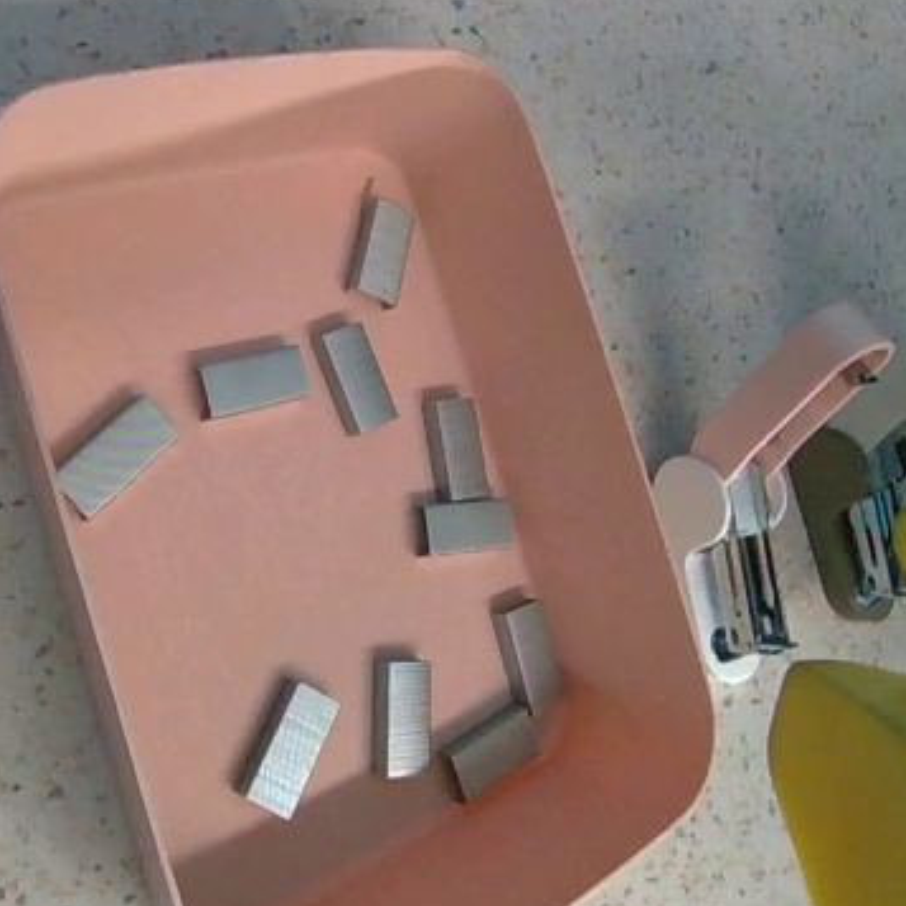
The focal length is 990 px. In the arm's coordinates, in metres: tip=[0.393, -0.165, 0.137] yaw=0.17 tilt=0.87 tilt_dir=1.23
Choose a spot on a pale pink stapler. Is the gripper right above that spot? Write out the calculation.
Pale pink stapler: at (722, 491)
Spot straight below the gripper: (72, 665)
Offset right in the image ≈ 0.176 m
Offset up in the image ≈ 0.041 m
Image right, in the arm's axes = (cos(yaw), sin(yaw)) = (cos(0.17), sin(0.17)) = (0.986, 0.169)
Image up, in the arm's axes = (-sin(yaw), cos(yaw)) = (-0.169, 0.986)
Move = offset right × image right + offset up × image up = 0.176 × (0.986, 0.169) + 0.041 × (-0.169, 0.986) = (0.167, 0.070) m
Goal = tip + move = (0.393, -0.165) + (0.167, 0.070) = (0.560, -0.095) m
Distance to move = √(0.167² + 0.070²) = 0.181 m
Lined up (within 0.02 m)? 0.181 ≥ 0.02, so no
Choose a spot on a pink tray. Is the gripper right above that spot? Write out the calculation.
Pink tray: at (163, 211)
Spot straight below the gripper: (72, 665)
Offset right in the image ≈ 0.023 m
Offset up in the image ≈ 0.098 m
Image right, in the arm's axes = (cos(yaw), sin(yaw)) = (cos(0.17), sin(0.17)) = (0.986, 0.169)
Image up, in the arm's axes = (-sin(yaw), cos(yaw)) = (-0.169, 0.986)
Move = offset right × image right + offset up × image up = 0.023 × (0.986, 0.169) + 0.098 × (-0.169, 0.986) = (0.006, 0.101) m
Goal = tip + move = (0.393, -0.165) + (0.006, 0.101) = (0.399, -0.064) m
Distance to move = √(0.006² + 0.101²) = 0.101 m
Lined up (within 0.02 m)? 0.101 ≥ 0.02, so no
